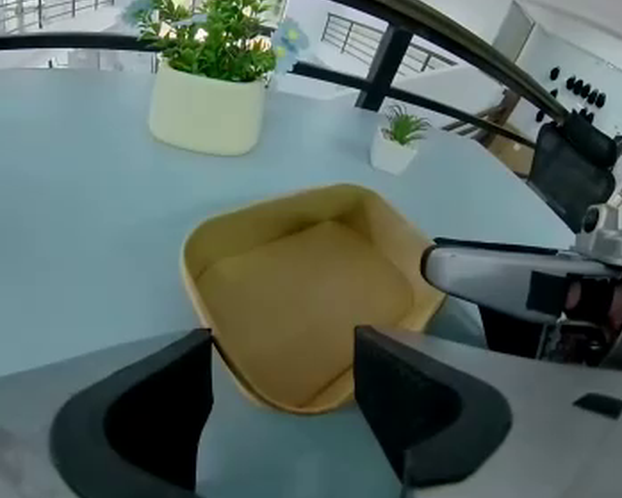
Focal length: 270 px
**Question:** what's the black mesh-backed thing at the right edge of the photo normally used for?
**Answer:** it looks like an office chair, which is for sitting on, usually at a desk.

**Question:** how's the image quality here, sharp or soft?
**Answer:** a bit soft and low-res

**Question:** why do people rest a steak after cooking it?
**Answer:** so it keeps more of its juices

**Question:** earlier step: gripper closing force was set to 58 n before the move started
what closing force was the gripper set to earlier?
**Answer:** it was set to 58 n.

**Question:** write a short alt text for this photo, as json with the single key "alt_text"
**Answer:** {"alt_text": "a robot gripper over an empty yellowish tray on a pale blue table, with two potted plants behind it"}

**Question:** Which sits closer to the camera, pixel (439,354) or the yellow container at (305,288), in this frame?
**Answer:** pixel (439,354)

